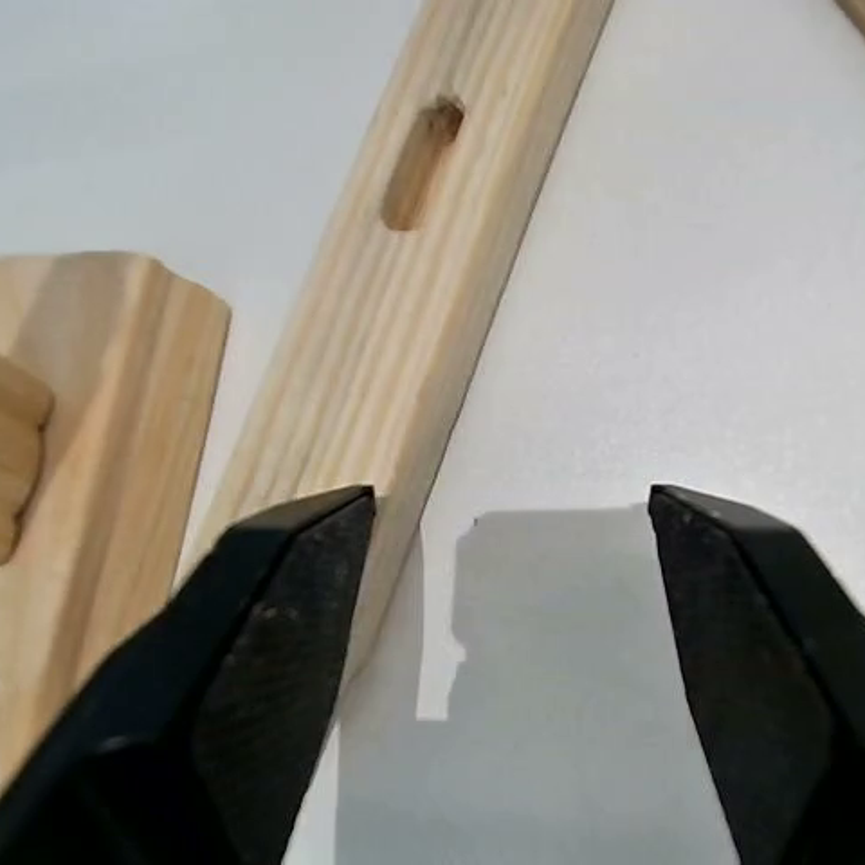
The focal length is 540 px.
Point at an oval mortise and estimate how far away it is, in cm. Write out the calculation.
Position in the image: (435, 130)
Edges: (392, 229), (448, 99)
Size in pixels = sqrt((448 - 392)^2 + (229 - 99)^2) = 142 px
Real size: about 3.6 cm
Depth = focal length * real size / size in pixels = 540 * 3.6 / 142 = 13.7 cm
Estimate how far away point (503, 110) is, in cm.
13.0
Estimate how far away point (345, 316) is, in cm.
12.7
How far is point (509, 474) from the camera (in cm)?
12.3
